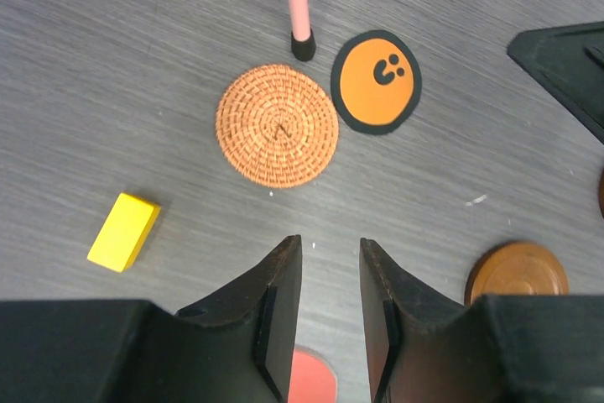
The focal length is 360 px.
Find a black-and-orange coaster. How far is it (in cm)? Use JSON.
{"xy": [377, 81], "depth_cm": 31.8}
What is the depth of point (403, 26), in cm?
32.7
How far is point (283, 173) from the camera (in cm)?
29.7
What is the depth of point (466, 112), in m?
0.341
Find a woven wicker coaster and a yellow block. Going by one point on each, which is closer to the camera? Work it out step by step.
Woven wicker coaster: at (277, 125), depth ≈ 29.5 cm
Yellow block: at (123, 232), depth ≈ 25.1 cm
Depths: 25.1 < 29.5
Closer: yellow block
